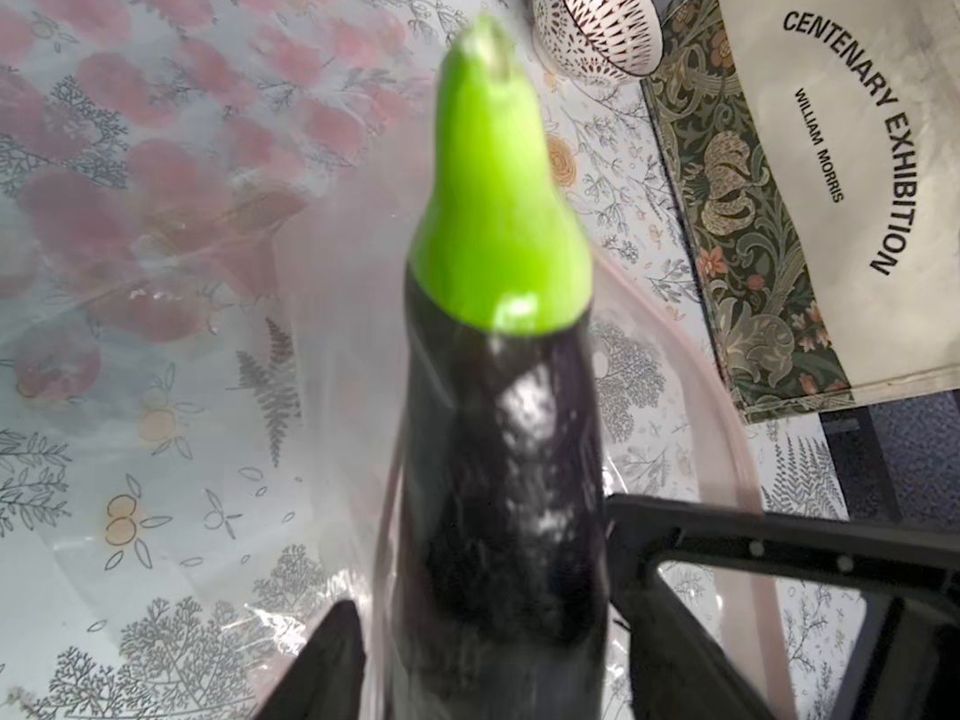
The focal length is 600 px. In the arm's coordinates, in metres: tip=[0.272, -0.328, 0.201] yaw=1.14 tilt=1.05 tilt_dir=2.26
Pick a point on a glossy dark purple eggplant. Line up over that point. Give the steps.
Glossy dark purple eggplant: pixel (506, 456)
Going straight down, the gripper lands at: (490, 622)
Offset right in the image ≈ -0.022 m, ignoring height (the point only appears right of the landing spot because of the viewpoint)
Offset up in the image ≈ 0.019 m
Image right, in the arm's axes = (cos(yaw), sin(yaw)) = (cos(1.14), sin(1.14)) = (0.418, 0.909)
Image up, in the arm's axes = (-sin(yaw), cos(yaw)) = (-0.909, 0.418)
Move = offset right × image right + offset up × image up = -0.022 × (0.418, 0.909) + 0.019 × (-0.909, 0.418) = (-0.026, -0.012) m
Target = tip + move = (0.272, -0.328) + (-0.026, -0.012) = (0.246, -0.340) m
Distance to move = √((-0.026)² + (-0.012)²) = 0.029 m
Lined up to begin with (within 0.02 m)? 0.029 ≥ 0.02, so no
